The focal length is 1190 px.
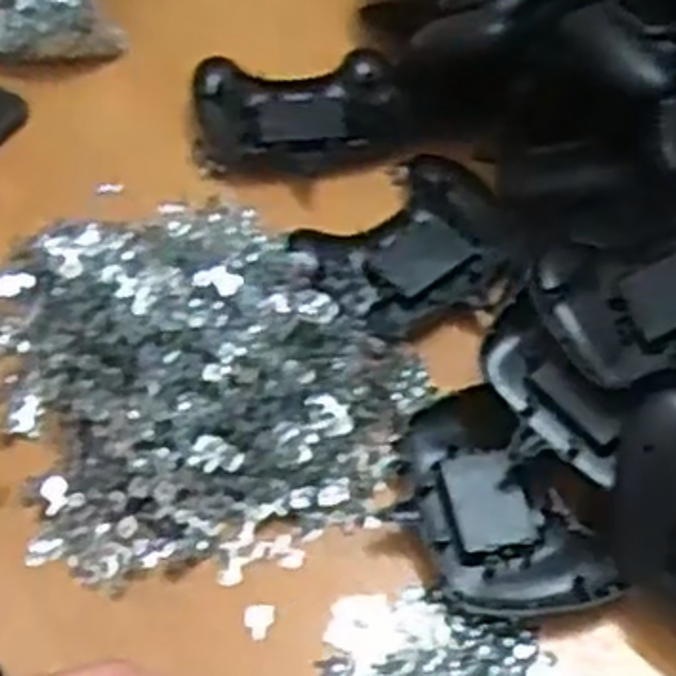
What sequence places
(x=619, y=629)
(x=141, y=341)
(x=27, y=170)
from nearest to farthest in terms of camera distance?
(x=619, y=629), (x=141, y=341), (x=27, y=170)

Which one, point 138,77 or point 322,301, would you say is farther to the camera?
point 138,77

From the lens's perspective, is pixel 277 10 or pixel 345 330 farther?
pixel 277 10

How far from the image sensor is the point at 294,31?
83.8 cm

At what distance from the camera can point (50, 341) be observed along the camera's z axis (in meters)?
0.64

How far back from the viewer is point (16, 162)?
2.519 feet

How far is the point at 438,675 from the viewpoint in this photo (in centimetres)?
52.3

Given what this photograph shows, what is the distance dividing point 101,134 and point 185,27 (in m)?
0.10

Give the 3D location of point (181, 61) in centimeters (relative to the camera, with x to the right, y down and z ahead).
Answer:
(-10.4, -18.4, 80.9)

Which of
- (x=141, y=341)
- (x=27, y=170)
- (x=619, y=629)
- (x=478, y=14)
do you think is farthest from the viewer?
(x=27, y=170)

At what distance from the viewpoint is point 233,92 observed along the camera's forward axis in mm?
768

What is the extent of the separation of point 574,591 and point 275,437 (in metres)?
0.16

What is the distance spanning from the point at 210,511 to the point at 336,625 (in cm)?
8.2

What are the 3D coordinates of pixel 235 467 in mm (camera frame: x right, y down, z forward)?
(-49, 63, 577)

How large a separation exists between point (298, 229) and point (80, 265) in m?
0.13

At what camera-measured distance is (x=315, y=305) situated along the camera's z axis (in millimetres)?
631

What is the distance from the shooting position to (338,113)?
0.74 meters

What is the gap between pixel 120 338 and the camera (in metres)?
0.61

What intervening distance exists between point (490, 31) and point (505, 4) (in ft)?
0.14

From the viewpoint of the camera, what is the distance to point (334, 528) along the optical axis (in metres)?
0.58

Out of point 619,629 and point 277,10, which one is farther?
point 277,10

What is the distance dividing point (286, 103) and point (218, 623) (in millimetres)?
332

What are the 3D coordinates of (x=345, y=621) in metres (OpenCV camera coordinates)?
(0.004, 0.134, 0.558)
